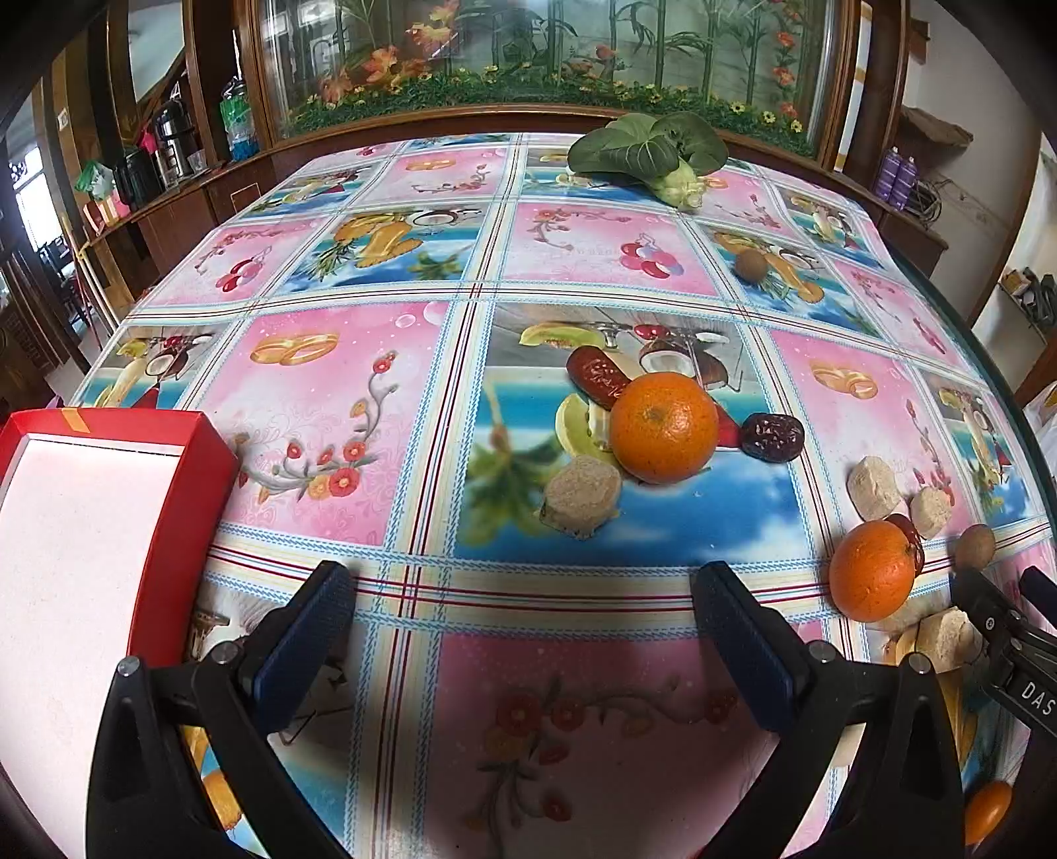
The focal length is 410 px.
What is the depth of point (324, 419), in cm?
14.4
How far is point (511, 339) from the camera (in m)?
0.169
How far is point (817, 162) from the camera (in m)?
0.780
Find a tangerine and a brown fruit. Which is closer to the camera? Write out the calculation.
Tangerine: at (662, 421), depth ~ 11.0 cm
Brown fruit: at (750, 263), depth ~ 19.2 cm
Depths: 11.0 < 19.2
Closer to the camera: tangerine
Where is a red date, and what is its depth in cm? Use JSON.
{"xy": [592, 371], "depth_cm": 14.2}
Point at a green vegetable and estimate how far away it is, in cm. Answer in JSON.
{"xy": [669, 153], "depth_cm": 24.8}
